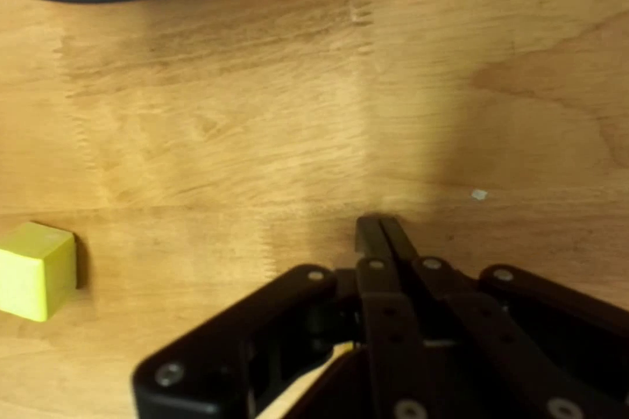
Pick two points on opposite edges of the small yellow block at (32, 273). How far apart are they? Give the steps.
Real size ≈ 4.8 cm
Edge pixels: (29, 222), (35, 320)
Apparent size = √((35 - 29)² + (320 - 222)²) = 98 px
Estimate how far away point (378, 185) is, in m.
0.167
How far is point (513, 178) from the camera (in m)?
0.154
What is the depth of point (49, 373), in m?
0.252
